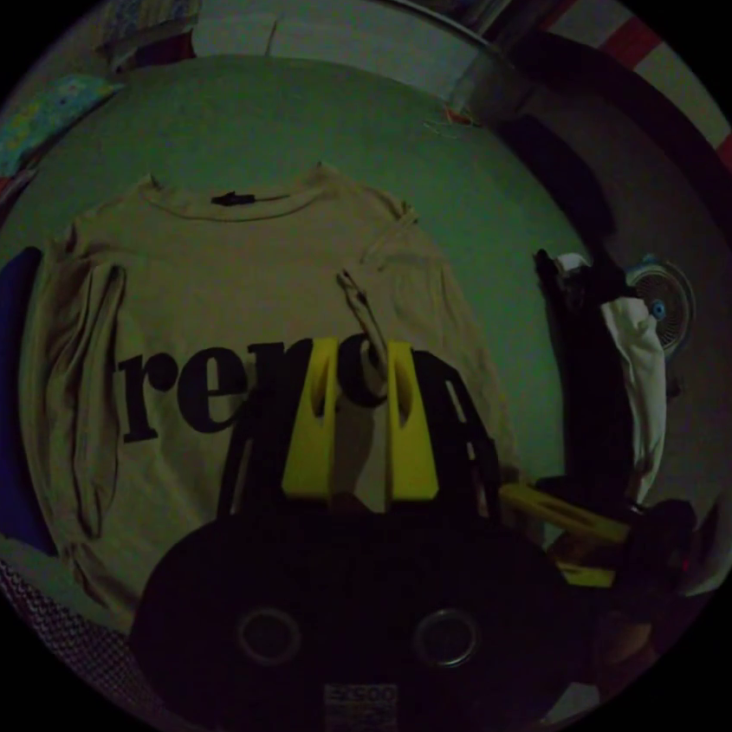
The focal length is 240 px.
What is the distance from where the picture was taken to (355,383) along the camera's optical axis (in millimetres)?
471

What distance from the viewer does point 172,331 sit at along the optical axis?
1.208 ft

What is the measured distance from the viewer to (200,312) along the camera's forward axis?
15.55 inches

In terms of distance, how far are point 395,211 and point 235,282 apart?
448 mm

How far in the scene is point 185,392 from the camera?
36.3 cm

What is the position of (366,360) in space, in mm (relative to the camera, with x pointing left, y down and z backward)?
(0, -10, -487)

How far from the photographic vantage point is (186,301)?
0.39 meters

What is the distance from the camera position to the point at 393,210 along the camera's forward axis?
57.6cm

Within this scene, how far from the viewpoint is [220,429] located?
0.38 metres

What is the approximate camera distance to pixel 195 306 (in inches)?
15.43

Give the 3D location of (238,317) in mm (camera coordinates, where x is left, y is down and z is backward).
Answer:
(243, -91, -422)

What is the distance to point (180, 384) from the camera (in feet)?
1.19

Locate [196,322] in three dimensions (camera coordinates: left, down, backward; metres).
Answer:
(0.320, -0.079, -0.389)
